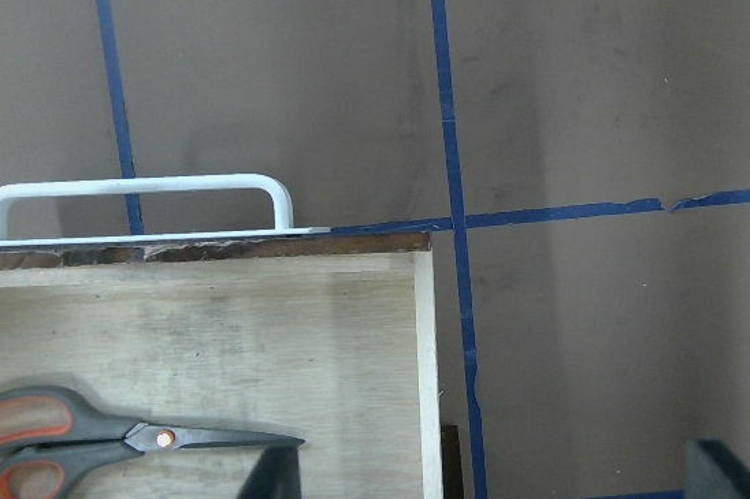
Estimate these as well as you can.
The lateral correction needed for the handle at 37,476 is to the left.
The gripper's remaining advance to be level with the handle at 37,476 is 20.4 cm.
